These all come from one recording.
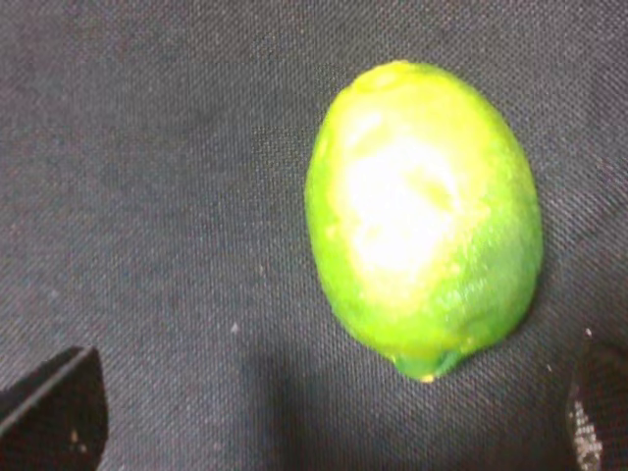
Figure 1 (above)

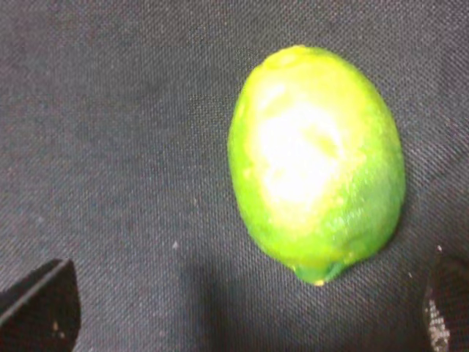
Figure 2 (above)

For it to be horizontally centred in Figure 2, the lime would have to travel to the left.
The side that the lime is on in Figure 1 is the right.
